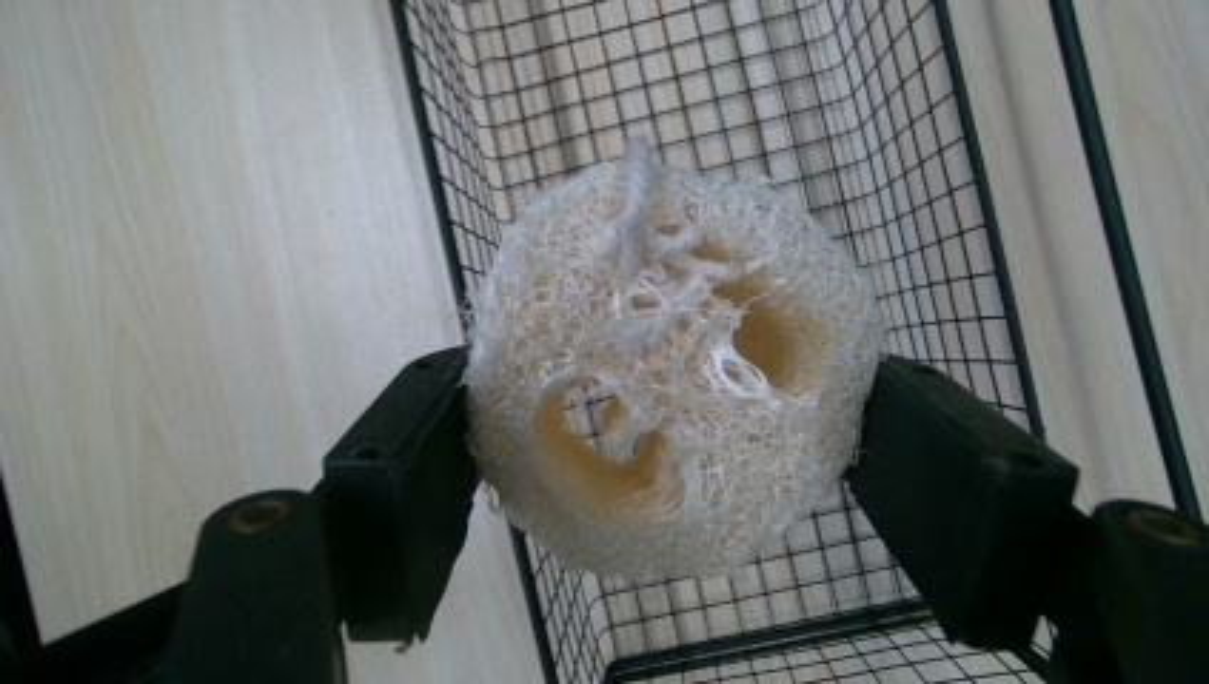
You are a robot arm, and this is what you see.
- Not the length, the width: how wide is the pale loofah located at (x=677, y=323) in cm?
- 5cm
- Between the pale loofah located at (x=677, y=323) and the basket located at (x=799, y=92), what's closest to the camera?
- the pale loofah
